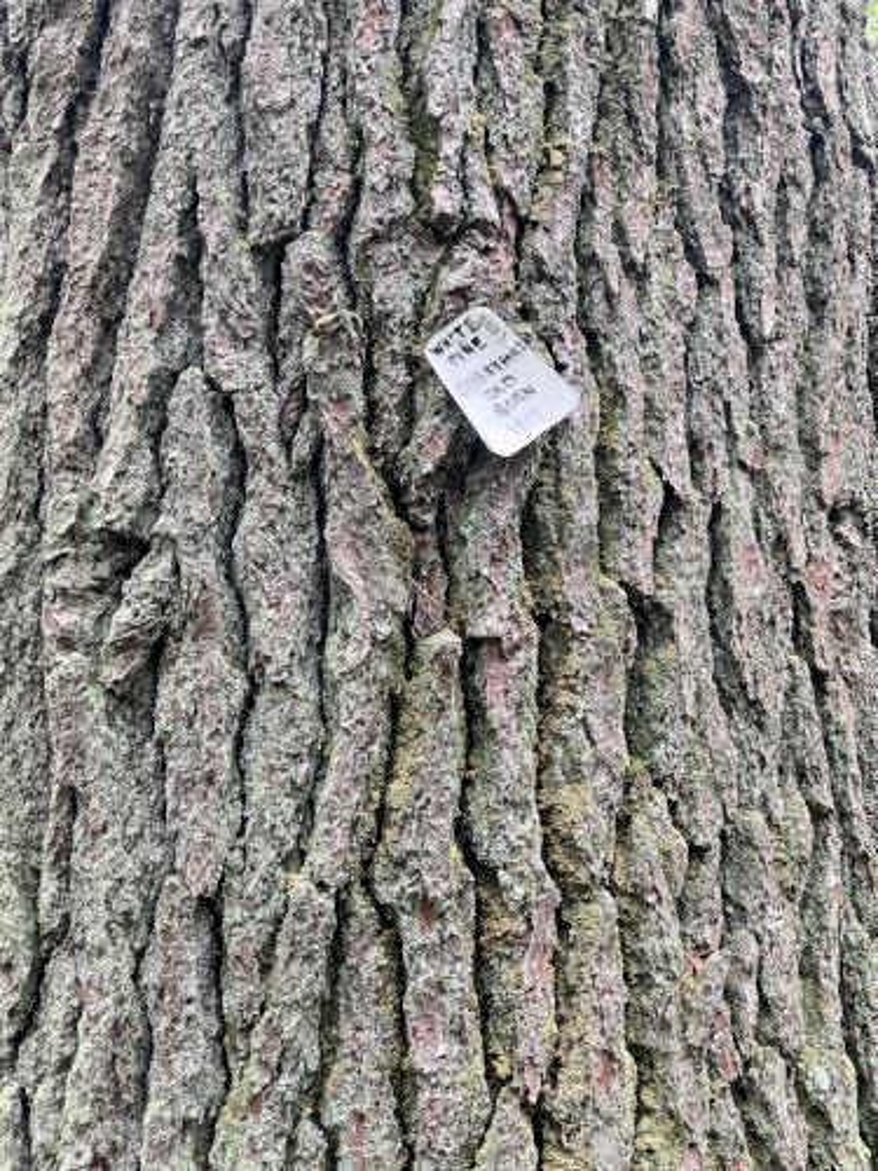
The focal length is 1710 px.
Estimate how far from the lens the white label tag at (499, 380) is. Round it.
I'd estimate 97cm.
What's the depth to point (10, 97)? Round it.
Close to 110cm.
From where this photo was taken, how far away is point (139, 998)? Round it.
About 93cm from the camera.
